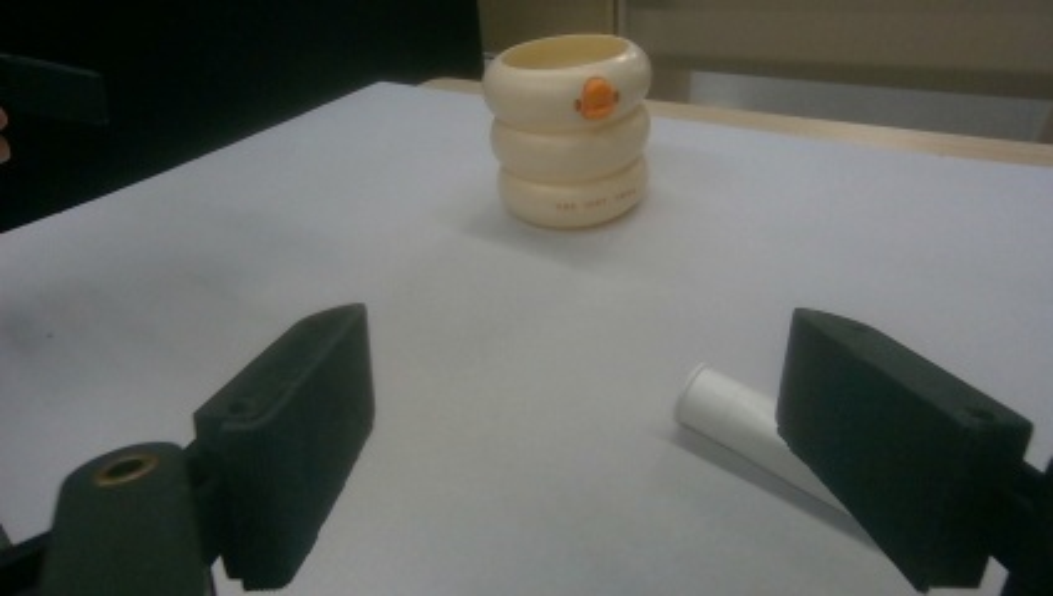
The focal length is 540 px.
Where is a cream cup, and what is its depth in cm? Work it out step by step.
Position in the image: (567, 80)
Opposite edges: (483, 83), (649, 83)
Span in pixels = 649 - 483 = 166 px
Real span: about 9.8 cm
Distance = focal length * real span / span in pixels = 540 * 9.8 / 166 = 31.9 cm
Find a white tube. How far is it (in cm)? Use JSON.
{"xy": [721, 408], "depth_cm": 20.2}
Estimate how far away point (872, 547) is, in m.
0.18
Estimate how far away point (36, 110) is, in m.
0.26
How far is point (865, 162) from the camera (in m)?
0.39
